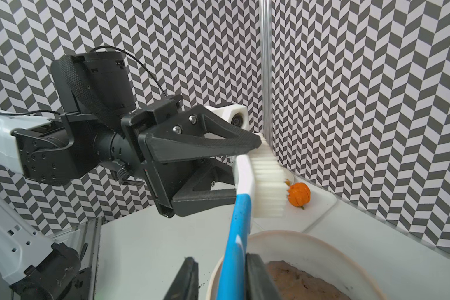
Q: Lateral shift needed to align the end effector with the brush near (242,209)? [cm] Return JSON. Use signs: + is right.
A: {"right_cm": 1.2}
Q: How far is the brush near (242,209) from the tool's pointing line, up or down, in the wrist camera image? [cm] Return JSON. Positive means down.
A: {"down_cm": -1.8}
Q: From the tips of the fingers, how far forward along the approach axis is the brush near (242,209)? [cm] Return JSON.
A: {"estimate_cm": 1.4}
